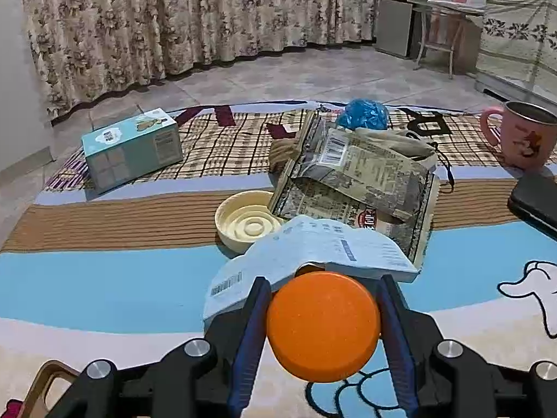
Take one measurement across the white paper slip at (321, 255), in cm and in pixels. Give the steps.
Real span ≈ 13.3 cm
Edges: (212, 278), (394, 241)
Span in the image = √((394 − 212)² + (278 − 241)²) = 186 px
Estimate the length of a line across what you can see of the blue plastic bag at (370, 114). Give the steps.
Real span ≈ 5.5 cm
Edges: (339, 114), (388, 114)
Span in the image = 388 − 339 = 49 px
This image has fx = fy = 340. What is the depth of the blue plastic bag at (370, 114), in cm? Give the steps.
Depth = focal length × real span ÷ span in the image = 340 × 5.5 ÷ 49 = 38.2 cm
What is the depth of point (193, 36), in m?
2.027
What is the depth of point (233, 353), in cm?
7.4
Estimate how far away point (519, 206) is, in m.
0.295
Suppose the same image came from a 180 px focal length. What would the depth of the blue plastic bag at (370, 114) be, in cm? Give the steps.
Depth = focal length × real span ÷ span in the image = 180 × 5.5 ÷ 49 = 20.2 cm
